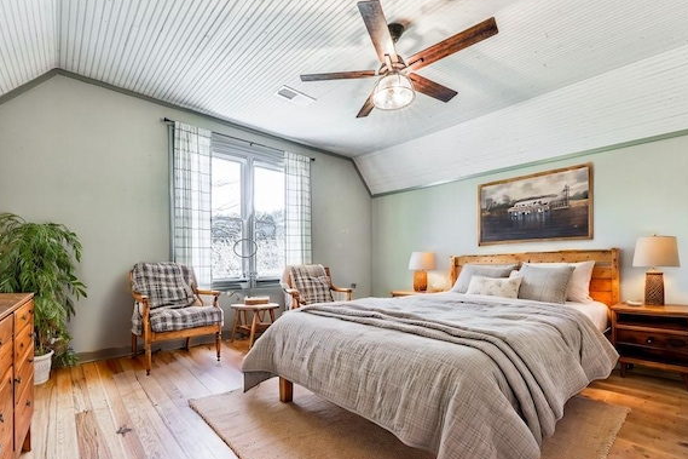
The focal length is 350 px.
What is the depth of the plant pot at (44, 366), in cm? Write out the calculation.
Edge pixels: (52, 350), (35, 385)
Physical size ≈ 31.2 cm
Size in pixels = √((52 - 35)² + (385 - 350)²) = 39 px
Distance = focal length × physical size / size in pixels = 350 × 31.2 / 39 = 280.0 cm
